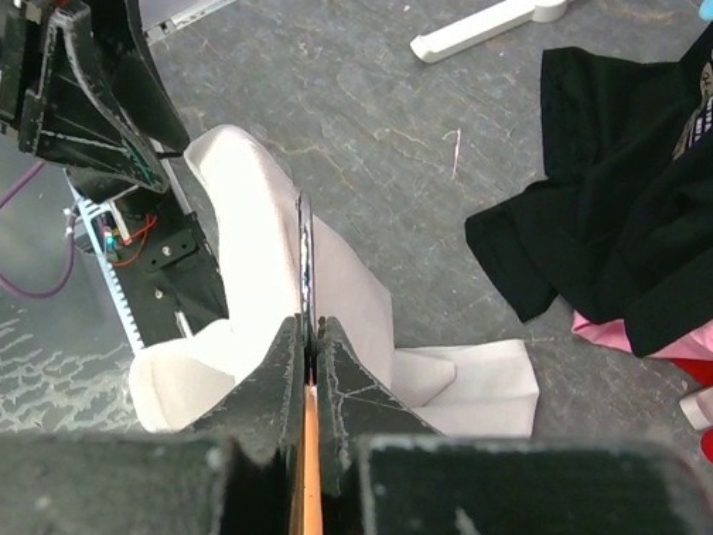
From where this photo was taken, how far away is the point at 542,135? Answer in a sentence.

The photo places the point at 542,135 at a depth of 0.670 m.

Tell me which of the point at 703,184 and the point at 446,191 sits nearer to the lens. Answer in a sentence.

In this photo, of the point at 703,184 and the point at 446,191, the one closer to the camera is the point at 703,184.

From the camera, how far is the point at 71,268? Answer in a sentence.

The camera is separated from the point at 71,268 by 0.648 m.

